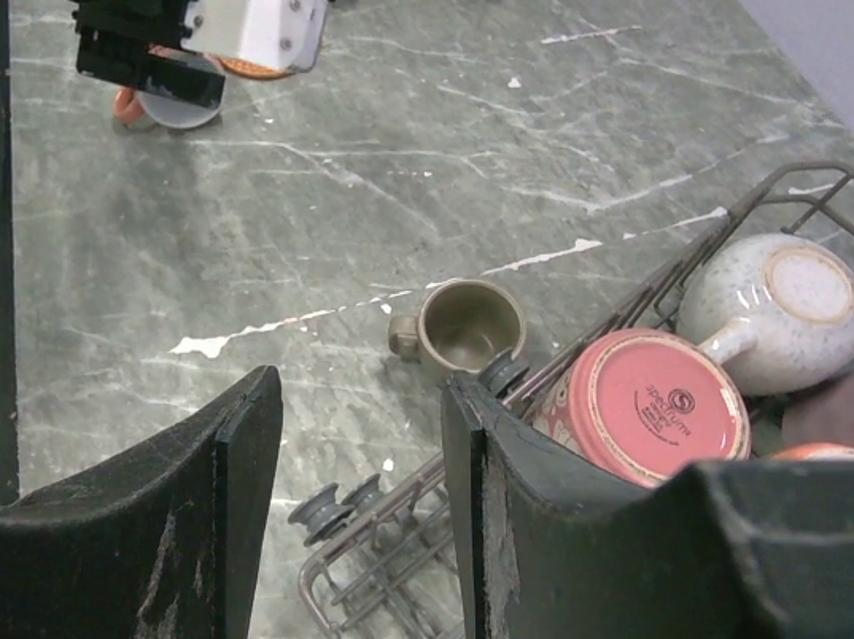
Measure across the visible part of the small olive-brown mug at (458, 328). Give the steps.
True size ≈ 8.6 cm
Opposite edges: (395, 353), (517, 306)
Apparent size = √((517 - 395)² + (353 - 306)²) = 131 px
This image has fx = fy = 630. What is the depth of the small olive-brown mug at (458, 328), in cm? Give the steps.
Depth = focal length × true size / apparent size = 630 × 8.6 / 131 = 41.4 cm
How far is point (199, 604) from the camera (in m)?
0.092
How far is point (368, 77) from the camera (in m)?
0.560
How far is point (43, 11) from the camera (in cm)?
59.3
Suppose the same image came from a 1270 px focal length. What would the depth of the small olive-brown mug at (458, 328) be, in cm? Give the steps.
Depth = focal length × true size / apparent size = 1270 × 8.6 / 131 = 83.4 cm
